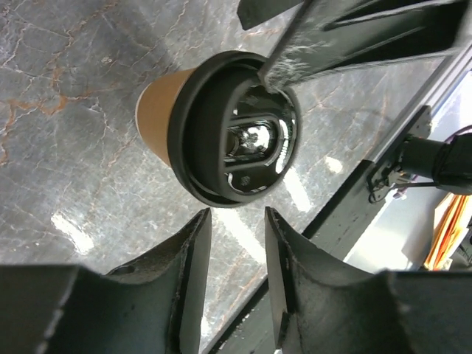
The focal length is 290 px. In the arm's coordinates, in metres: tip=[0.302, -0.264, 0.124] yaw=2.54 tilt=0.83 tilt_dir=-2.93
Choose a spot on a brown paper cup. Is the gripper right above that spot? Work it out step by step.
Brown paper cup: at (155, 105)
Spot straight below the gripper: (219, 204)
Error right in the picture ≈ -0.015 m
Error up in the picture ≈ 0.052 m
Picture right, in the arm's axes = (cos(yaw), sin(yaw)) = (cos(2.54), sin(2.54)) = (-0.824, 0.566)
Picture up, in the arm's axes = (-sin(yaw), cos(yaw)) = (-0.566, -0.824)
Move = error right · picture right + error up · picture up = -0.015 · (-0.824, 0.566) + 0.052 · (-0.566, -0.824) = (-0.017, -0.051) m
New position = tip + move = (0.302, -0.264) + (-0.017, -0.051) = (0.285, -0.315) m
Length of the move = √((-0.017)² + (-0.051)²) = 0.054 m
Lined up (within 0.02 m)? 0.054 ≥ 0.02, so no
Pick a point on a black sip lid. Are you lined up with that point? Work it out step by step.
Black sip lid: at (233, 144)
Spot straight below the gripper: (219, 204)
Error right in the picture ≈ 0.003 m
Error up in the picture ≈ 0.035 m
Picture right, in the arm's axes = (cos(yaw), sin(yaw)) = (cos(2.54), sin(2.54)) = (-0.824, 0.566)
Picture up, in the arm's axes = (-sin(yaw), cos(yaw)) = (-0.566, -0.824)
Move = error right · picture right + error up · picture up = 0.003 · (-0.824, 0.566) + 0.035 · (-0.566, -0.824) = (-0.022, -0.027) m
New position = tip + move = (0.302, -0.264) + (-0.022, -0.027) = (0.280, -0.291) m
Length of the move = √((-0.022)² + (-0.027)²) = 0.035 m
Lined up (within 0.02 m)? 0.035 ≥ 0.02, so no
